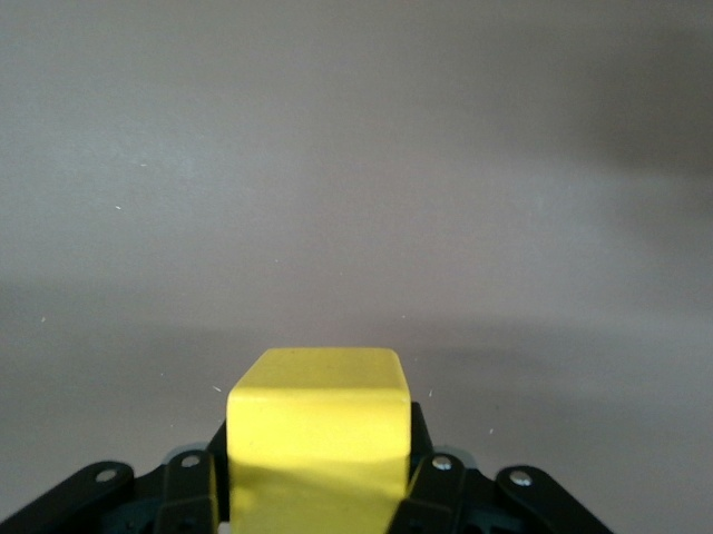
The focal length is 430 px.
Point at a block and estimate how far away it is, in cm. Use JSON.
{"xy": [320, 416], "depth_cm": 11.3}
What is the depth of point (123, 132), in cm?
29.3
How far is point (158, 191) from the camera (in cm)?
29.6
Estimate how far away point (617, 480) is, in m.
0.313
